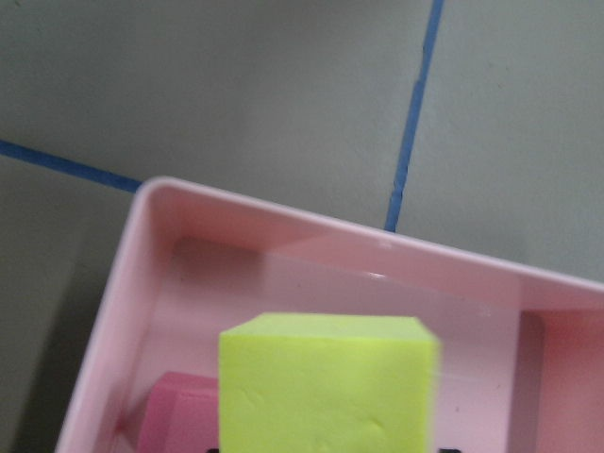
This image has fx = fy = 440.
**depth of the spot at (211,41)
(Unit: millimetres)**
353

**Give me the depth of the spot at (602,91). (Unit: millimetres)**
422

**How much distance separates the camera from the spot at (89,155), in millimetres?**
318

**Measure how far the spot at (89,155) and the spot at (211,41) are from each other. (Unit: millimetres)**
132

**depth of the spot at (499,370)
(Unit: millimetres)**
346

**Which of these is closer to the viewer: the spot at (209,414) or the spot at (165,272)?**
spot at (209,414)

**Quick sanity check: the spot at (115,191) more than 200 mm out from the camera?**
Yes.

